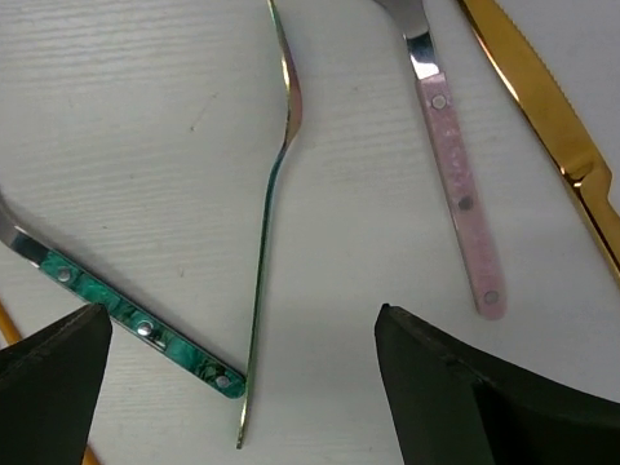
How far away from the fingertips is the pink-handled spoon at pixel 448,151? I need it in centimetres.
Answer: 13.4
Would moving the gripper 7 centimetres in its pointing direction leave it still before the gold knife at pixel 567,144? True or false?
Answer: True.
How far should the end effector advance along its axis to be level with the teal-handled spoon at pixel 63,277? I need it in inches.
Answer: 2.6
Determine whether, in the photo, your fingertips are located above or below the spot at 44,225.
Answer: Below.
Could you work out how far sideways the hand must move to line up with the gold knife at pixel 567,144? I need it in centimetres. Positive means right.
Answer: +14.3
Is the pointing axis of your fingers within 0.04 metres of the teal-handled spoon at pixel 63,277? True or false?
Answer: False.
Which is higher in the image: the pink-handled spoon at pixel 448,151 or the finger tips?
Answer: The pink-handled spoon at pixel 448,151.
